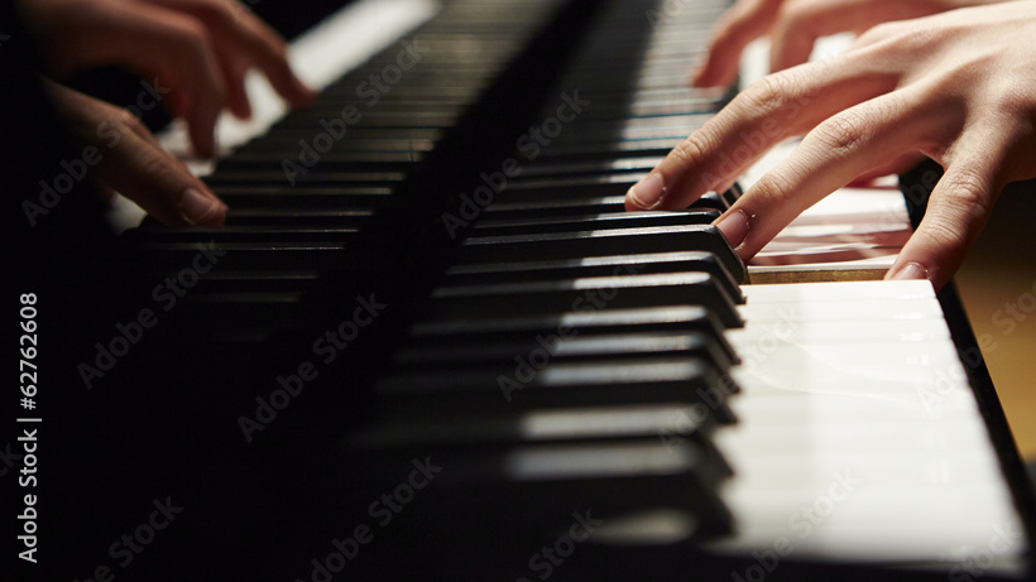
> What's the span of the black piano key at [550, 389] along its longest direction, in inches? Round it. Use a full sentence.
The physical length of the black piano key at [550, 389] comes to roughly 4 in.
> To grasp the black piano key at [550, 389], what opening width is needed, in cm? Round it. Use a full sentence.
Measured across, the black piano key at [550, 389] comes to 1 cm.
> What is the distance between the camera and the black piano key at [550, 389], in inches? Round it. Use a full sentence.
The range from the camera to the black piano key at [550, 389] is 13 in.
